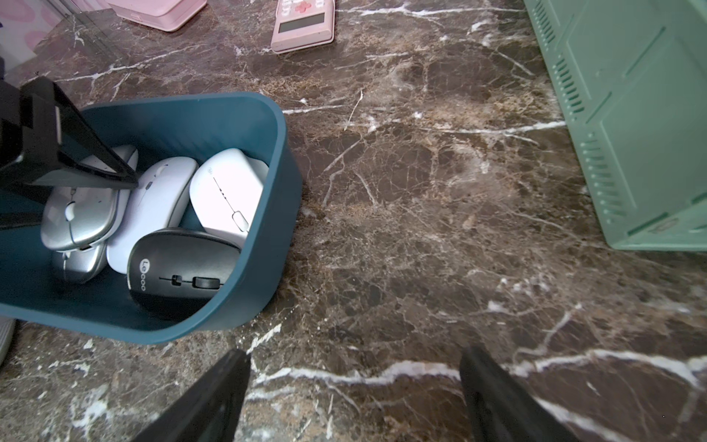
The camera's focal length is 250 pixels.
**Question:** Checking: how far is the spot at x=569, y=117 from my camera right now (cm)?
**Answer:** About 19.5 cm.

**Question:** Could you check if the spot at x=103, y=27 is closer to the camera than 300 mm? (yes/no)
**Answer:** no

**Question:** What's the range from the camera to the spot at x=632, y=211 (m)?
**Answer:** 0.142 m from the camera.

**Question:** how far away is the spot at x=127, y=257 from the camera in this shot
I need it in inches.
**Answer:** Roughly 8.0 in.

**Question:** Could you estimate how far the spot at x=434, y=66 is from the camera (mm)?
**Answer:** 255 mm or so.

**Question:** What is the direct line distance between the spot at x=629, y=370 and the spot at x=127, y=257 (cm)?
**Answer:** Just about 34.6 cm.

